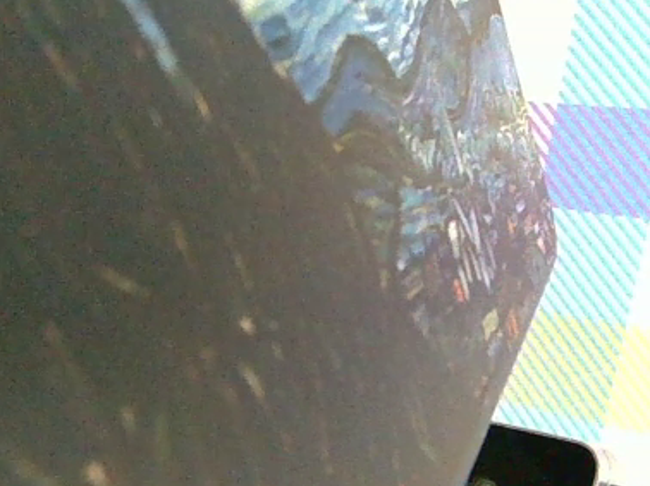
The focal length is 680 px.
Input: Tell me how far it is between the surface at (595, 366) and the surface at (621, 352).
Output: 2.3 cm
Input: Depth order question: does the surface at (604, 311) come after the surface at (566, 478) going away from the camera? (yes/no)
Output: yes
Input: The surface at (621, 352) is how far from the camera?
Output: 58.8 cm
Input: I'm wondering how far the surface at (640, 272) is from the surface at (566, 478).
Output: 44.3 cm
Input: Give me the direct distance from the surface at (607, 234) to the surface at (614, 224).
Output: 1.0 cm
